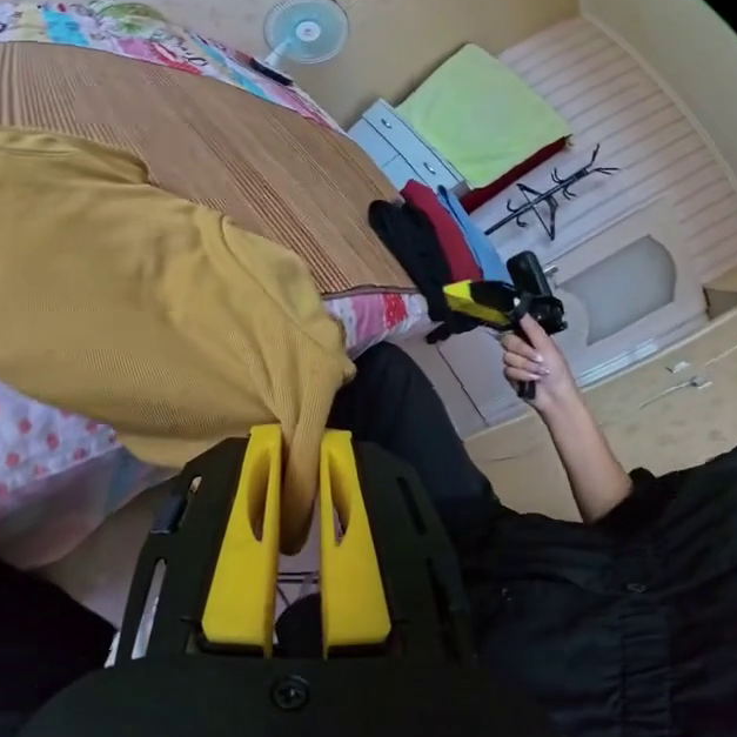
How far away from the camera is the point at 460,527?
37.7cm

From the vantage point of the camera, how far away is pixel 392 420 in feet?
1.509

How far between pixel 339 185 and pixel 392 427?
1.931ft

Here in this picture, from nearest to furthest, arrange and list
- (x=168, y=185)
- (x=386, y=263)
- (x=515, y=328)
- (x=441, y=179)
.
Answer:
(x=168, y=185) < (x=515, y=328) < (x=386, y=263) < (x=441, y=179)

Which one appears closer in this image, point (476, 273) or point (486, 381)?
point (476, 273)

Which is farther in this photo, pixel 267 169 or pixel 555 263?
pixel 555 263

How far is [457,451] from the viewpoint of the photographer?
449 mm

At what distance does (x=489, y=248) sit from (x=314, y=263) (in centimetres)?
51.2

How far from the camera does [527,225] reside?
6.906 ft

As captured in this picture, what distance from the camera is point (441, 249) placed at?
72.1cm

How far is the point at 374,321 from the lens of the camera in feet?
1.591

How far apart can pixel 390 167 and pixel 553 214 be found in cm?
110.2

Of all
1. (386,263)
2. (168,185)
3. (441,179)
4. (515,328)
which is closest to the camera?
(168,185)

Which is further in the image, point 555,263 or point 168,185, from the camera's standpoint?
point 555,263

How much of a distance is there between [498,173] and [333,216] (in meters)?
1.896

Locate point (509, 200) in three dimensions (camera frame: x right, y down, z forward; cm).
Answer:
(98.9, -116.7, 209.4)

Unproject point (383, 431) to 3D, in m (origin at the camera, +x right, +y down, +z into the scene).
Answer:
(0.022, 0.086, 0.454)

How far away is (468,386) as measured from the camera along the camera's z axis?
2.455 metres

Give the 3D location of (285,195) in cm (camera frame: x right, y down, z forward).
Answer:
(-11.7, -27.2, 47.7)

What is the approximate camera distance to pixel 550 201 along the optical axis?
6.520ft

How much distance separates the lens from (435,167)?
1.925m

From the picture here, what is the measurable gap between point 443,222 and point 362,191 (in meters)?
0.264

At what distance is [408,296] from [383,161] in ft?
5.950
